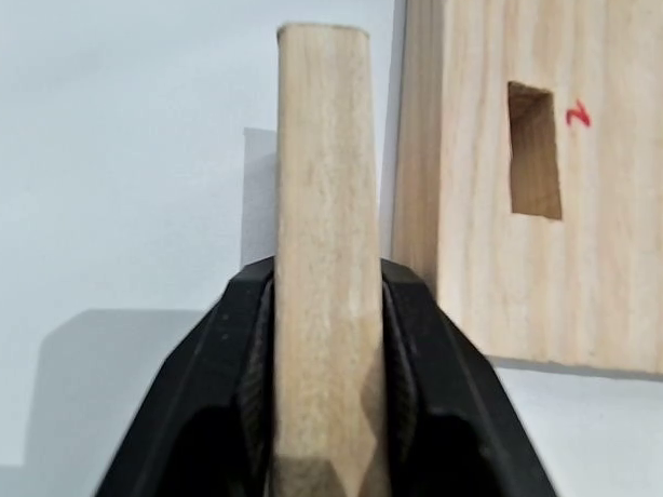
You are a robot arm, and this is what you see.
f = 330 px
1. please estimate depth for pixel (394, 430)
Measure in cm. Just the number.
6.1
2. Tell me how far it is between pixel (26, 393) and pixel (410, 228). Measure in cm. Just the number.
11.5
3. What's the camera depth reading for pixel (222, 219), in cm? Just the number.
10.1
4. Pixel (306, 362) or pixel (26, 393), which one's closer?
pixel (306, 362)
5. How far does pixel (478, 215) lie from the point of view of this shot, in cm? Just the number.
8.8
